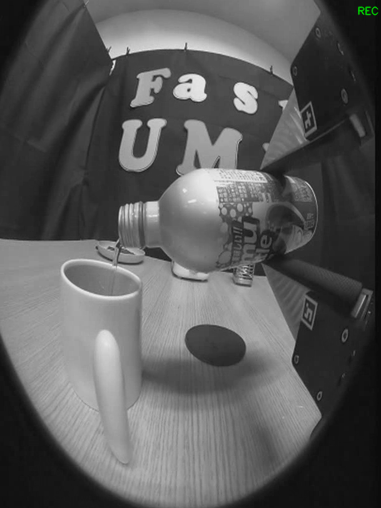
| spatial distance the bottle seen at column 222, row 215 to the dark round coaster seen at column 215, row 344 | 25 centimetres |
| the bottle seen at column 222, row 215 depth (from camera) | 10 centimetres |
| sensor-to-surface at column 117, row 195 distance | 81 centimetres |
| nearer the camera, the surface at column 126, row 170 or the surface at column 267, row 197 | The surface at column 267, row 197 |
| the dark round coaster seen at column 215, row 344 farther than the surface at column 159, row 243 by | 17 centimetres |
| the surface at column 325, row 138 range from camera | 6 centimetres |
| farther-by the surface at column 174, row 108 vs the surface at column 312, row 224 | 62 centimetres |
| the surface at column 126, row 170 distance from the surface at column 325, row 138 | 88 centimetres |
